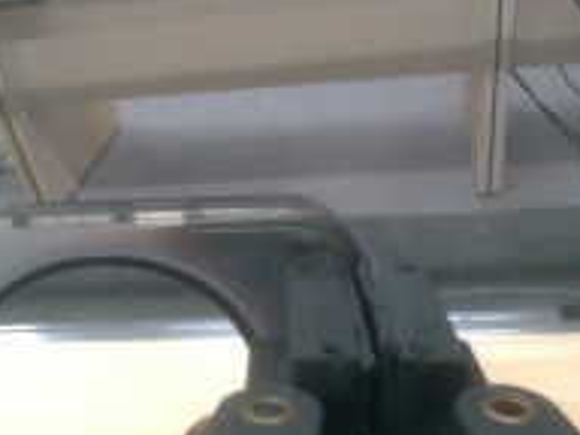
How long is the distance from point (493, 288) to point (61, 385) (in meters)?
1.117

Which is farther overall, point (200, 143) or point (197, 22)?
point (200, 143)

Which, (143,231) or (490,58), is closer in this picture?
(143,231)

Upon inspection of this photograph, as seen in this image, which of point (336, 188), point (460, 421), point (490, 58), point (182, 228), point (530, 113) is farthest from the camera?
point (530, 113)

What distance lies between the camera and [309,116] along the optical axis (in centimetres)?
216.9

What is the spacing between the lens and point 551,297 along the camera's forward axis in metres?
1.320

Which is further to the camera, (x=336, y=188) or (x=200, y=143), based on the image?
(x=200, y=143)

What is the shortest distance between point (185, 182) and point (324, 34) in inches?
24.47

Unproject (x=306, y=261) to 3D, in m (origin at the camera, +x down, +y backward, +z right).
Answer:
(0.008, -0.120, 0.003)

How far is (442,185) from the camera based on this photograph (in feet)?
5.653

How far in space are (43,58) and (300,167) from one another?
0.730 m

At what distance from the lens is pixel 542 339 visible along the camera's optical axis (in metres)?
0.385

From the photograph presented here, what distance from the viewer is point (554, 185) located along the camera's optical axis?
5.414 feet

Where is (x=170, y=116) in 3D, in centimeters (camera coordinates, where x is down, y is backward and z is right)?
(-34.5, -228.1, -40.9)

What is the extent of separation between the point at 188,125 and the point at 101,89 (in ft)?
1.966

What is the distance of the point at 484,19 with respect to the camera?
4.767 ft

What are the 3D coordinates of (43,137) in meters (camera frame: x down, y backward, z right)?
(-0.209, -1.744, -0.649)

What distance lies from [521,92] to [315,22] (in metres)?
0.838

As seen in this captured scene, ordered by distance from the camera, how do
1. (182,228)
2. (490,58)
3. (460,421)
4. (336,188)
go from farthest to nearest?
(336,188) > (490,58) > (182,228) > (460,421)

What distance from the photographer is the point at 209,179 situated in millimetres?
1887

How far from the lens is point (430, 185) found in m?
1.731

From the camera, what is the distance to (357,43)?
151.8cm

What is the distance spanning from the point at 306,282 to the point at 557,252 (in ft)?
4.790
